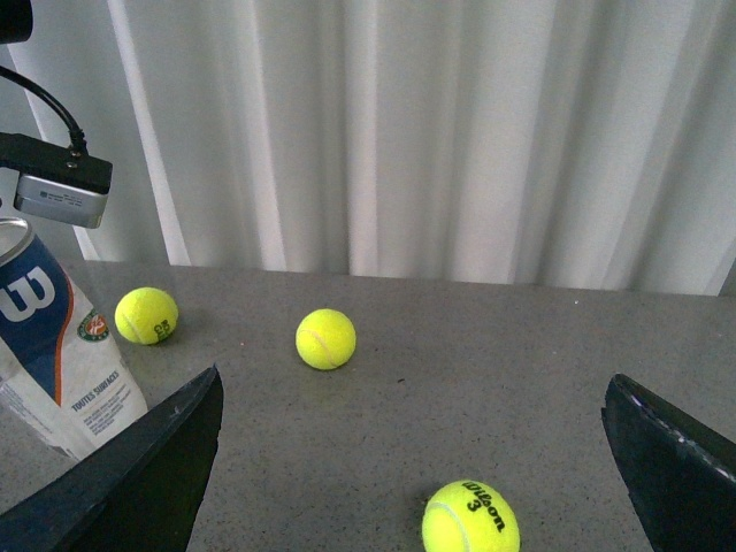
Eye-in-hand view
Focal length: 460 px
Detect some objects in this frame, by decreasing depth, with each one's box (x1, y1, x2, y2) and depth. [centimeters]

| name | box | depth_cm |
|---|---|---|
| yellow tennis ball | [115, 288, 178, 345] | 53.2 |
| yellow tennis ball | [296, 308, 356, 370] | 49.6 |
| yellow tennis ball | [422, 480, 520, 552] | 30.6 |
| tennis ball can | [0, 217, 147, 460] | 29.3 |

